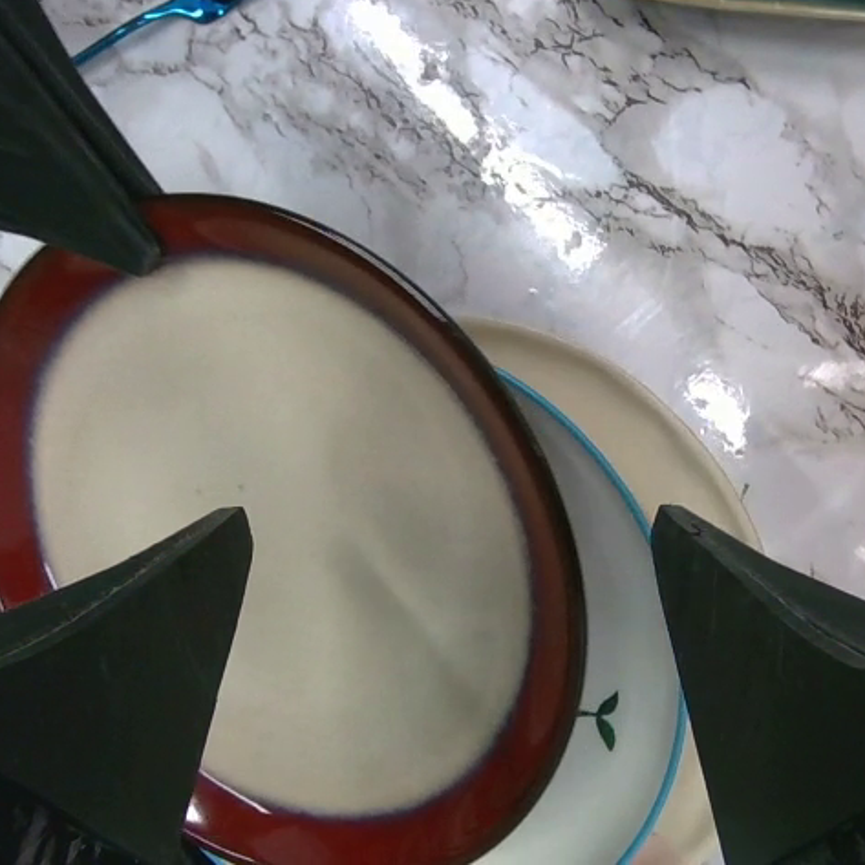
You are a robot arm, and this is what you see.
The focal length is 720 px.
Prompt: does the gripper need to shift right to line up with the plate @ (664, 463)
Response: Yes

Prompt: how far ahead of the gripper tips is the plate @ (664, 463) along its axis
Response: 4.6 cm

